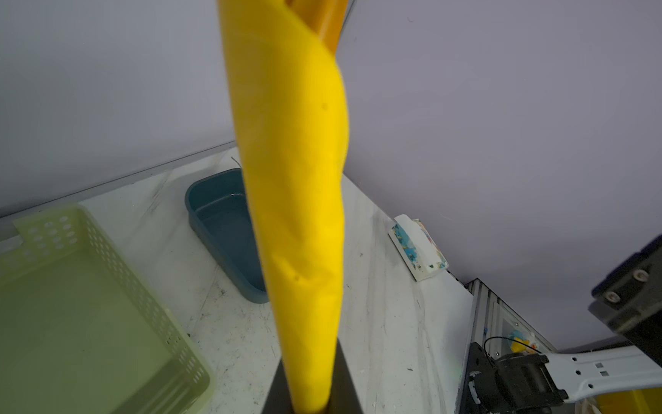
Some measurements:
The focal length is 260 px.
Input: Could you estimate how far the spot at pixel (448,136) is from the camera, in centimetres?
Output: Approximately 66.8 cm
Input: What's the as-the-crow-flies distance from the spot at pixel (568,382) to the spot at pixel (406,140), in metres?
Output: Approximately 0.546 m
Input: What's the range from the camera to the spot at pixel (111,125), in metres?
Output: Approximately 0.395 m
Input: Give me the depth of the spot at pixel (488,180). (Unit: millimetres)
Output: Approximately 665 mm
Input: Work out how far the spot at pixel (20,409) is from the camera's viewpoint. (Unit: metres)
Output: Approximately 0.248 m
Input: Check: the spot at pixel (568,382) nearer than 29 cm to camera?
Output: No
